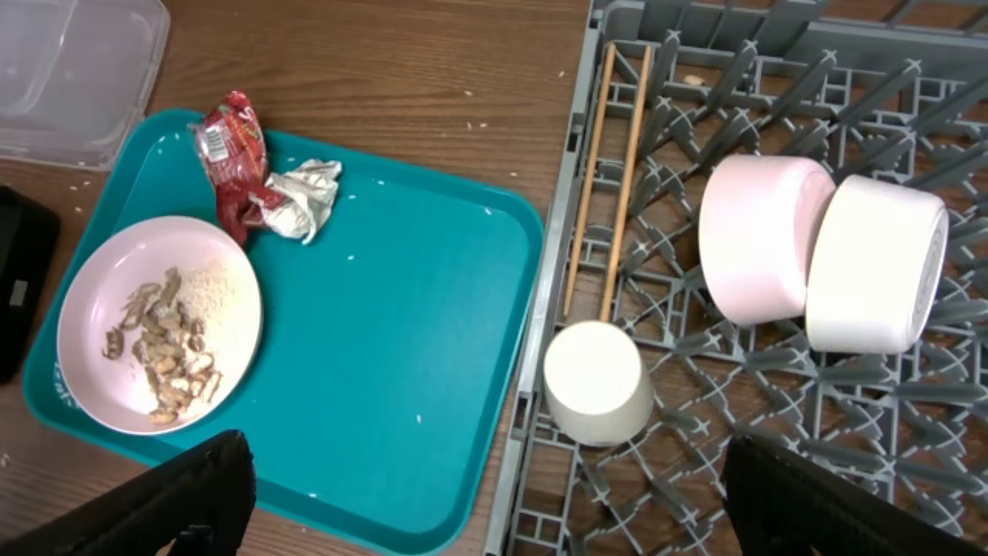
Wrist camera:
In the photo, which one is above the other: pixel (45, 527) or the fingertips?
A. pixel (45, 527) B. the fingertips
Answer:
B. the fingertips
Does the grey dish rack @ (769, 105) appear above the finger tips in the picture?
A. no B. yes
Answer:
B. yes
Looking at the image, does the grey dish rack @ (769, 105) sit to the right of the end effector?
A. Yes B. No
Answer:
A. Yes
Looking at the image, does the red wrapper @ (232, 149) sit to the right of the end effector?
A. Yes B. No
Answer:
B. No
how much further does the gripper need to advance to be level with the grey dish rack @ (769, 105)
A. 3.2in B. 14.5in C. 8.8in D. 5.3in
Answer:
B. 14.5in
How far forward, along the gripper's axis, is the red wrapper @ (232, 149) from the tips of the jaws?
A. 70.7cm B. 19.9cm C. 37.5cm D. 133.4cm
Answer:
C. 37.5cm
